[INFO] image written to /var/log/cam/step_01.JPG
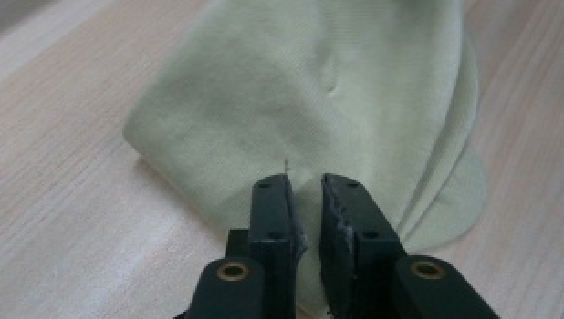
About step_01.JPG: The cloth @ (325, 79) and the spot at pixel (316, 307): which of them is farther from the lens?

The cloth @ (325, 79).

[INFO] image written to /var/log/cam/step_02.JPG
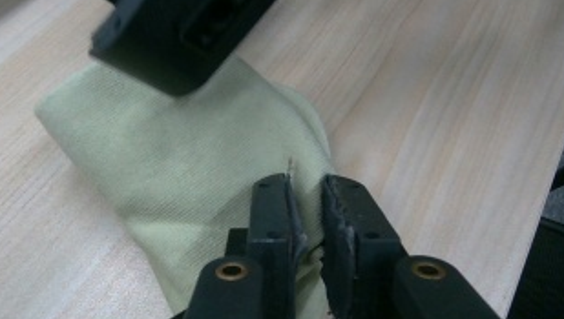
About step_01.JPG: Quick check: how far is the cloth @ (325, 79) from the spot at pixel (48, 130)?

3.6 inches.

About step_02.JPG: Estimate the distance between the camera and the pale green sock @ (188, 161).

3.8 inches.

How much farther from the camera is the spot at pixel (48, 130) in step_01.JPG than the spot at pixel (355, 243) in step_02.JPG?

2.2 inches.

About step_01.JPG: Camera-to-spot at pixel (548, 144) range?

5.9 inches.

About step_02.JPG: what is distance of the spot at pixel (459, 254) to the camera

5.0 inches.

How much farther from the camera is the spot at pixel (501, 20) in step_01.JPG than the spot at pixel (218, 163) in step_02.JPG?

3.2 inches.

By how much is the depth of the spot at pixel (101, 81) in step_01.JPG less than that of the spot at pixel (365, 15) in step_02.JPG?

1.3 inches.

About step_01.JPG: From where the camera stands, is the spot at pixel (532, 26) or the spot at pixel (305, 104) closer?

The spot at pixel (305, 104).

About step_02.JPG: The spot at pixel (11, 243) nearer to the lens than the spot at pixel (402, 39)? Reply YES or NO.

YES.

